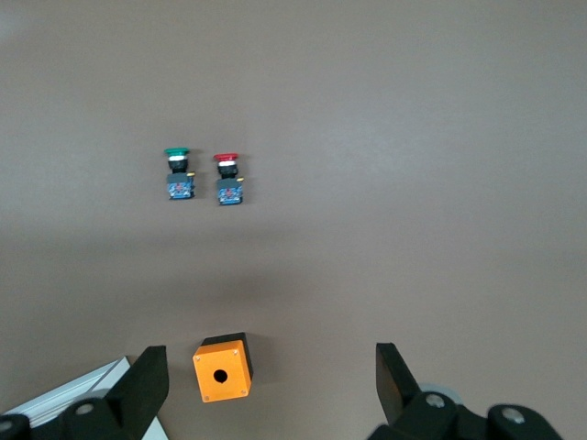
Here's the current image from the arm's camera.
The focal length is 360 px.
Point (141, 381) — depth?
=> about 4.9 inches
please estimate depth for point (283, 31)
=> about 21.3 inches
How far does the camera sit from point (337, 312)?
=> about 23.3 inches
